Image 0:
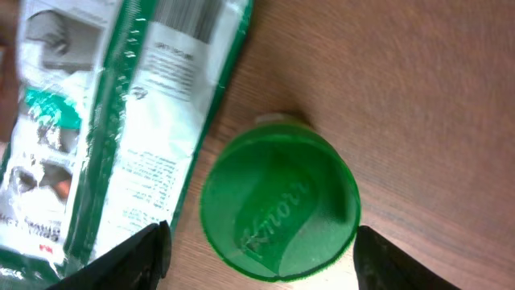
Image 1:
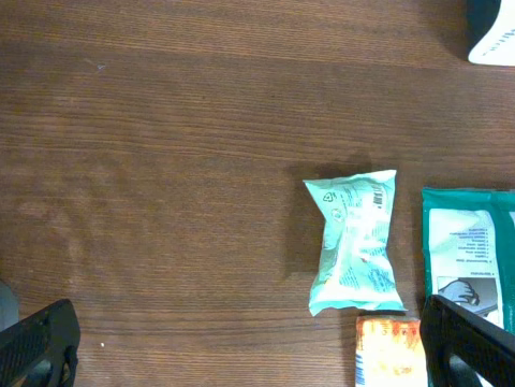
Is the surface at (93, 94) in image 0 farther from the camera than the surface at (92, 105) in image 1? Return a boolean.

false

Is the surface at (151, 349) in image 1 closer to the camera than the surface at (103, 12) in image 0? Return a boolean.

false

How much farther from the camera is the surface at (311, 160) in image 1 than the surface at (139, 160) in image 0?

0.163 m

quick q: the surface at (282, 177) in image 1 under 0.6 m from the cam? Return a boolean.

true

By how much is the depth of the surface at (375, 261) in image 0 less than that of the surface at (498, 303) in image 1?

0.235 m

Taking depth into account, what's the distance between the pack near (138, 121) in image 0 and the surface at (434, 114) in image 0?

0.196 m

